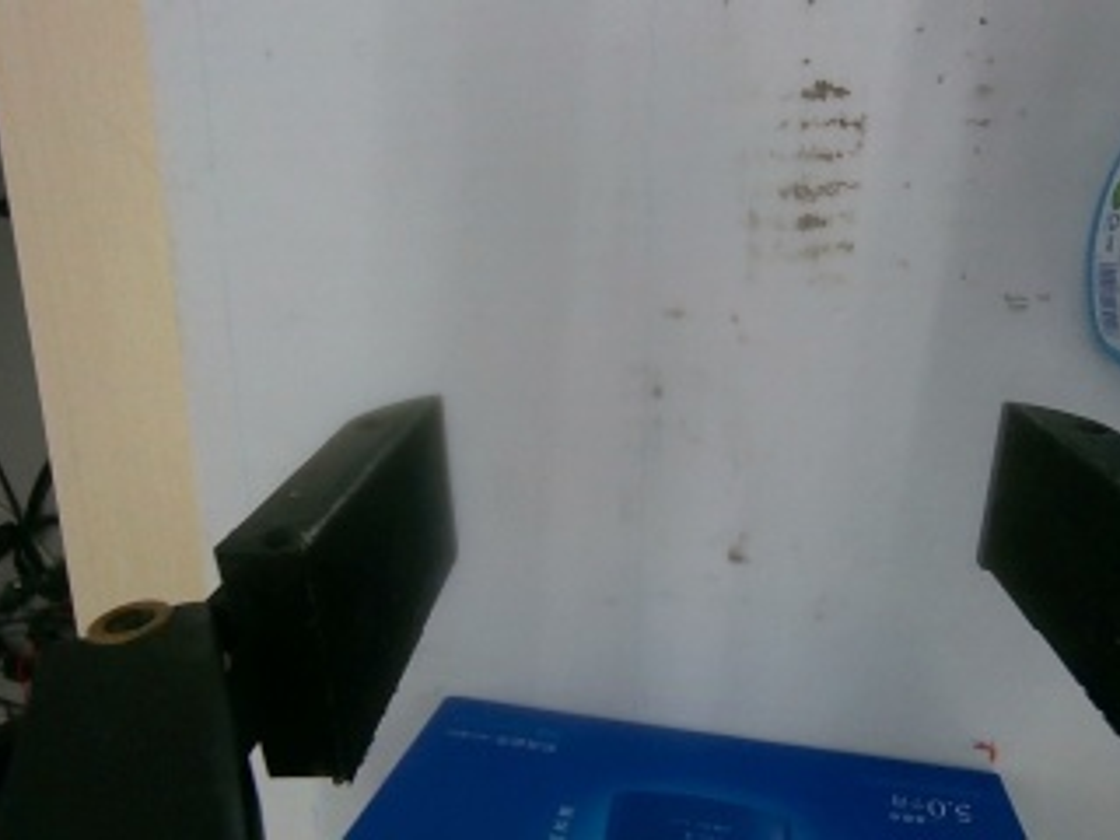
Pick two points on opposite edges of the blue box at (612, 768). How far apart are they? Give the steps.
True size ≈ 22.8 cm
Edge pixels: (397, 768), (950, 768)
Size in the image = 950 - 397 = 553 px
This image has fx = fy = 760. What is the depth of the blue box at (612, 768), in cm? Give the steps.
Distance = focal length * true size / size in the image = 760 * 22.8 / 553 = 31.3 cm
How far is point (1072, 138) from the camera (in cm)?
25.9
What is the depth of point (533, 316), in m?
0.301
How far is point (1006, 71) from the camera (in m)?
0.258
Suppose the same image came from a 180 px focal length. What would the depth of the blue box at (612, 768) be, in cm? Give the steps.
Distance = focal length * true size / size in the image = 180 * 22.8 / 553 = 7.4 cm
